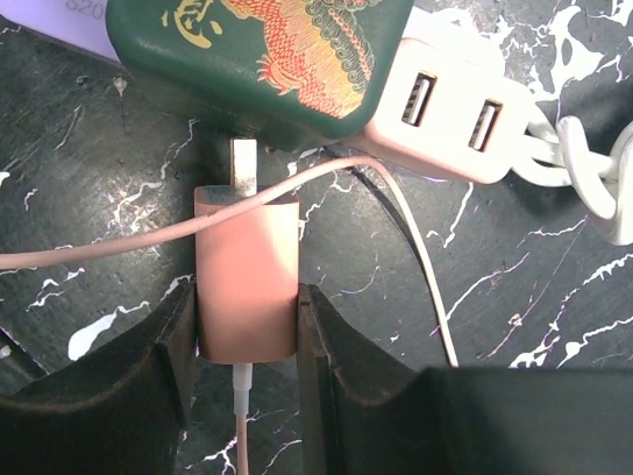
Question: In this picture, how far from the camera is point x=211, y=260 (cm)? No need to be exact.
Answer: around 13 cm

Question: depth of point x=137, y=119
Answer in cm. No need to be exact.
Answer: around 18 cm

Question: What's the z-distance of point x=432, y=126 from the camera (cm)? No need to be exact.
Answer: around 12 cm

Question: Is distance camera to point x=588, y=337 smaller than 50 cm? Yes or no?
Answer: yes

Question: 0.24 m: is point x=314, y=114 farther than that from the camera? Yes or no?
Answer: no

